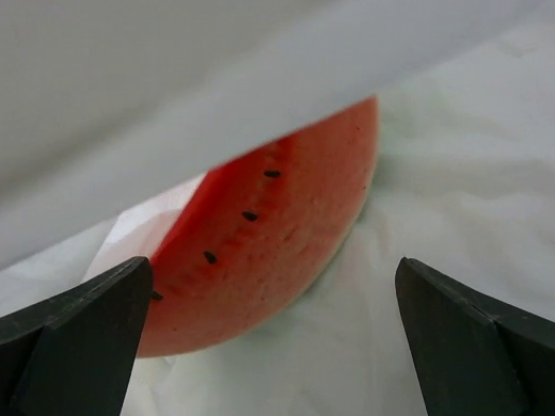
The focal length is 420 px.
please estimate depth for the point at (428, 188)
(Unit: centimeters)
Estimated at 16.8 centimeters.
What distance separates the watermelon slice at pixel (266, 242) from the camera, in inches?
I'd say 5.8 inches.
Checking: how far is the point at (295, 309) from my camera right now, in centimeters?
Around 18.5 centimeters.
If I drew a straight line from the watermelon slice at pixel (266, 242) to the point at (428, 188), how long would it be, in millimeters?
I get 70 millimeters.
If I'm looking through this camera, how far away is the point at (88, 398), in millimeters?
It's roughly 99 millimeters from the lens.
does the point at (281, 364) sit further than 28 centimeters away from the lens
No
